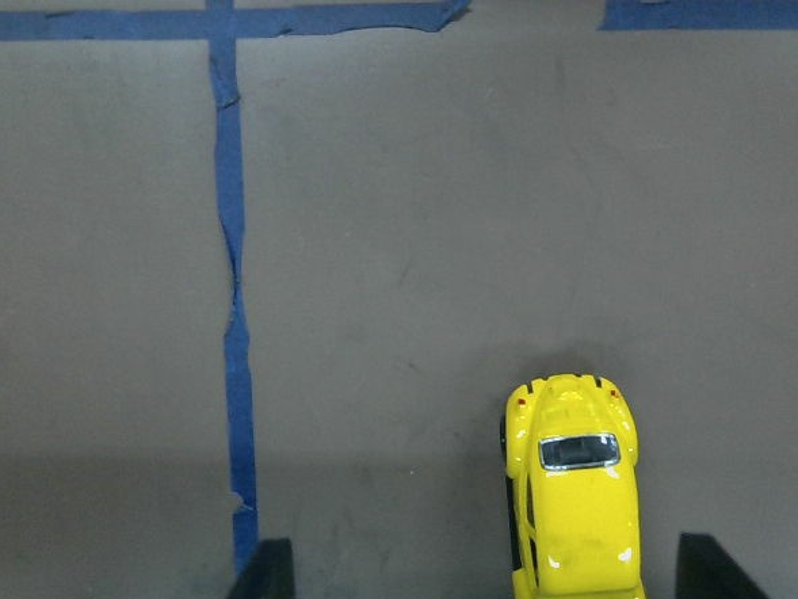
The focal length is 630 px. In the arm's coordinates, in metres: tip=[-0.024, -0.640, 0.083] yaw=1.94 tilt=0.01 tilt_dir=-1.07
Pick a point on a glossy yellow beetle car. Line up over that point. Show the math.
Glossy yellow beetle car: at (569, 432)
Where the gripper would land: (469, 456)
Gap right in the picture ≈ 0.033 m
Gap up in the picture ≈ 0.016 m
Picture right, in the arm's axes = (cos(yaw), sin(yaw)) = (cos(1.94), sin(1.94)) = (-0.361, 0.933)
Picture up, in the arm's axes = (-sin(yaw), cos(yaw)) = (-0.933, -0.361)
Move = gap right × picture right + gap up × picture up = 0.033 × (-0.361, 0.933) + 0.016 × (-0.933, -0.361) = (-0.027, 0.025) m
Target = tip + move = (-0.024, -0.640) + (-0.027, 0.025) = (-0.051, -0.615) m
Length of the move = √((-0.027)² + 0.025²) = 0.037 m
Lined up before the move (within 0.02 m)? 0.037 ≥ 0.02, so no
